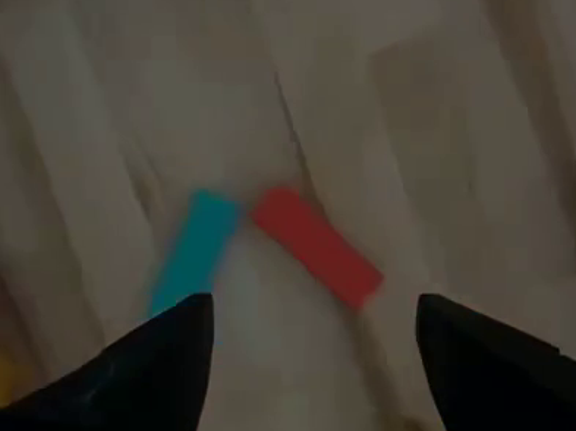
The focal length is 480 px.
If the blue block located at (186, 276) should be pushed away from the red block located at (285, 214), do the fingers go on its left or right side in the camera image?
right
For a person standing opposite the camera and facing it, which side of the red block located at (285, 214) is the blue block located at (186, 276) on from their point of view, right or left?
right
